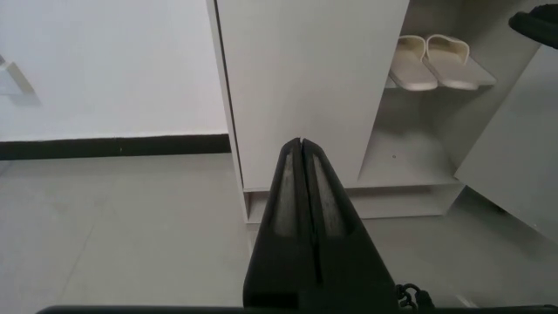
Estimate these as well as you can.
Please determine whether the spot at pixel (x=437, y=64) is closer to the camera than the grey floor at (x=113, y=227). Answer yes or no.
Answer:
Yes
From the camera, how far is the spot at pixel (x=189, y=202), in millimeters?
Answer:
863 mm
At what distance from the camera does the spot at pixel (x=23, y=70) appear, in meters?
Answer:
0.768 m
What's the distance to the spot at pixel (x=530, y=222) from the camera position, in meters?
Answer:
0.614 m
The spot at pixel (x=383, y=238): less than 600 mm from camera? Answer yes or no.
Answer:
No
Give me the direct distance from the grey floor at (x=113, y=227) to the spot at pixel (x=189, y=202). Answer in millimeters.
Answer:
215 mm
